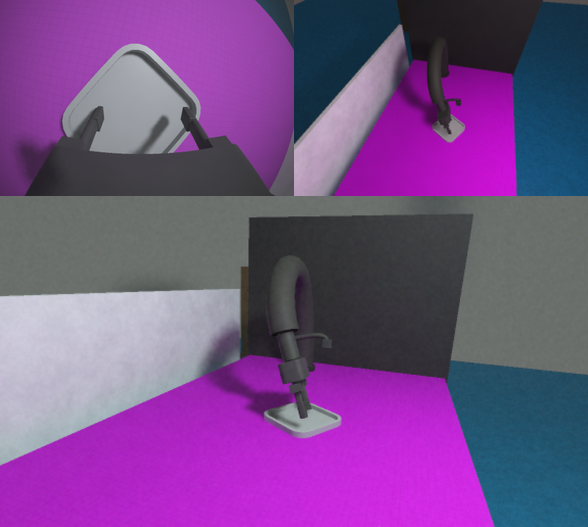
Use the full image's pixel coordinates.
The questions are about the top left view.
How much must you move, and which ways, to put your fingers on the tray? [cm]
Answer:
Left 1.2 cm; up 0.3 cm; forward 1.9 cm
